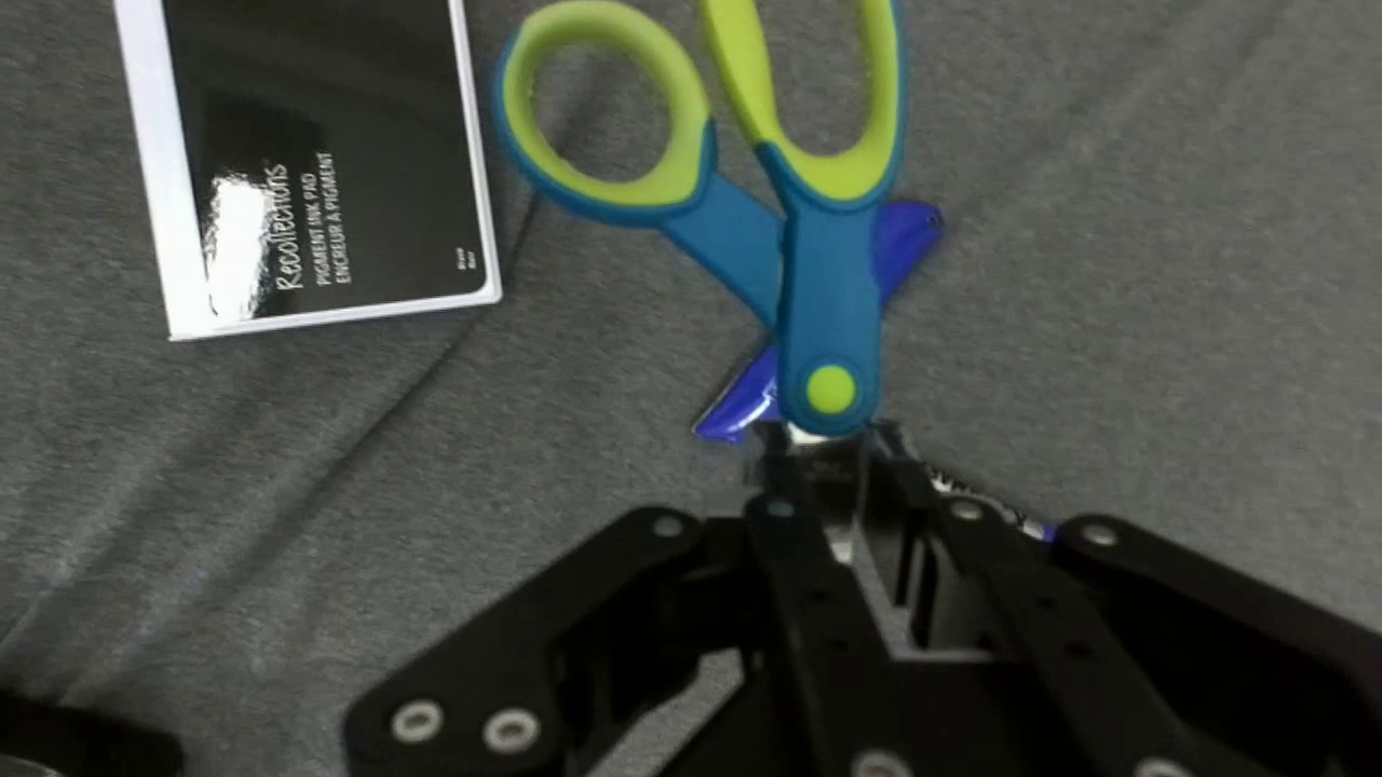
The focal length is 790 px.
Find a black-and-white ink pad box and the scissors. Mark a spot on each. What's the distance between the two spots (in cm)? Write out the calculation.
Black-and-white ink pad box: pixel (305, 95), depth ≈ 30.0 cm
Scissors: pixel (794, 262), depth ≈ 15.4 cm
Offset across the image ≈ 18.8 cm
Depth offset = 30.0 − 15.4 = 14.6 cm
Distance = √(offset across the image² + depth offset²) = √(18.8² + 14.6²) = 23.8 cm
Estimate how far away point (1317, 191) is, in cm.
37.3
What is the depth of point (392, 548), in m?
0.322
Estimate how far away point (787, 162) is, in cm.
15.1
